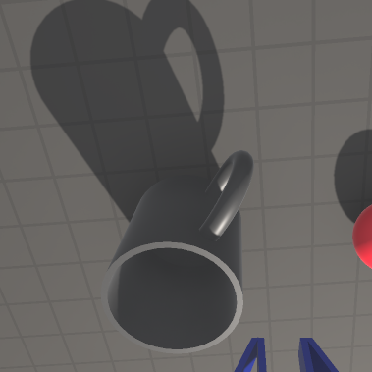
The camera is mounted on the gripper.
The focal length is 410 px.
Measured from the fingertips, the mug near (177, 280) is 0.155 m away.
